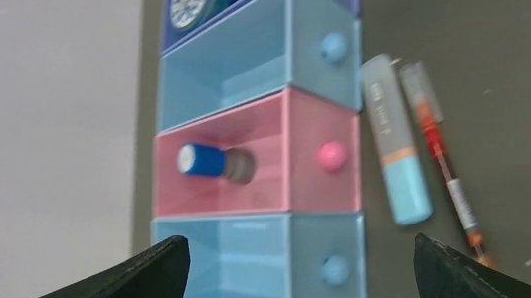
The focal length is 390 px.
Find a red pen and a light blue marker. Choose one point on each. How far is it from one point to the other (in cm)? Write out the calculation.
Red pen: pixel (445, 171), depth ≈ 23.4 cm
Light blue marker: pixel (396, 146), depth ≈ 24.5 cm
Difference in the image plane ≈ 3.2 cm
Depth difference = 24.5 - 23.4 = 1.1 cm
Distance = √(difference in the image plane² + depth difference²) = √(3.2² + 1.1²) = 3.4 cm
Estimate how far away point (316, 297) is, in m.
0.231
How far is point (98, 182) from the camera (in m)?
0.500
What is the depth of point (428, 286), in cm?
13.2
